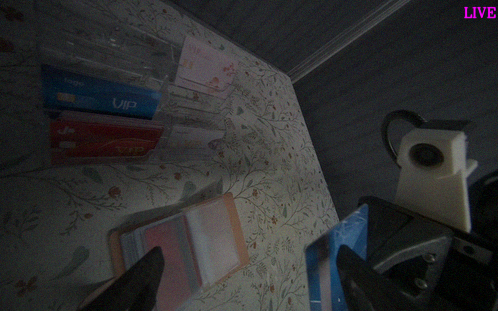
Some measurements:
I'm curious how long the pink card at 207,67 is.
approximately 0.085 metres
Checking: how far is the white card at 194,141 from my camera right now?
approximately 0.261 metres
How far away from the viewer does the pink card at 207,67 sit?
approximately 0.243 metres
